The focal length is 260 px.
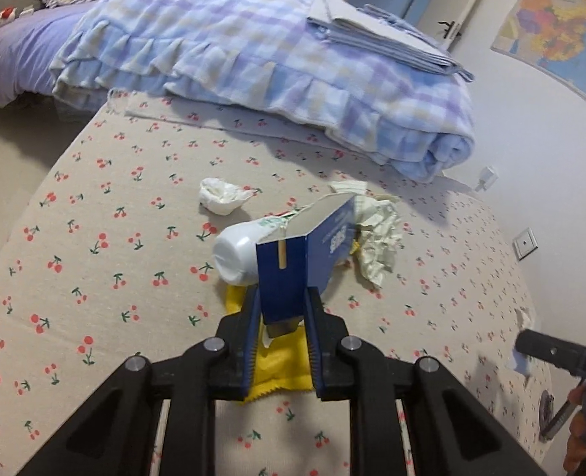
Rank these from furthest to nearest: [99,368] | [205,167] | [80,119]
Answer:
[80,119] → [205,167] → [99,368]

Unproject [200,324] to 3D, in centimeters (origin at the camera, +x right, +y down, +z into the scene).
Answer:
(-5.9, 5.6, 15.2)

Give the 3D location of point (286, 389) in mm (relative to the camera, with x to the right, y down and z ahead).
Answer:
(-4, 98, 147)

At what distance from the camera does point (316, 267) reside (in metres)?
0.127

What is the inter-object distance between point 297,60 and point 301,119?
0.241 feet

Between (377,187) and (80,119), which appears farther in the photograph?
(80,119)

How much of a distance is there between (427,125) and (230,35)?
0.261 m

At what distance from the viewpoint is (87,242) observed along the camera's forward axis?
5.74 inches

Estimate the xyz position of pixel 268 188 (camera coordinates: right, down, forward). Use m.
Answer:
(-0.024, -0.049, 0.250)

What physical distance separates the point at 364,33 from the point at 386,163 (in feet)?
0.618

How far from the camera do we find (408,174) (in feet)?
1.123

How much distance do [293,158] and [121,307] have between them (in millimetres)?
239

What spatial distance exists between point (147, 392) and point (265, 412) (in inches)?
4.02

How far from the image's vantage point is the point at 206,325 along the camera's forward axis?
0.153m

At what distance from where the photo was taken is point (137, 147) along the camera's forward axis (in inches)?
8.49

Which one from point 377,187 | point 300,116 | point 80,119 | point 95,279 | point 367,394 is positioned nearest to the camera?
point 367,394

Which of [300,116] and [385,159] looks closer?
[300,116]

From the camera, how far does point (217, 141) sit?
0.264 metres

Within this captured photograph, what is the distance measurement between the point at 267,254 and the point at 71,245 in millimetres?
153

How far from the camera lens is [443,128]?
0.257 meters

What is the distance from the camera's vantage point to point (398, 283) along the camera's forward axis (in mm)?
242

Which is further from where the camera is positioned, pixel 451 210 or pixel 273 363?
pixel 451 210

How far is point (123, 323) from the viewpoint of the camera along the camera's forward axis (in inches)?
5.11
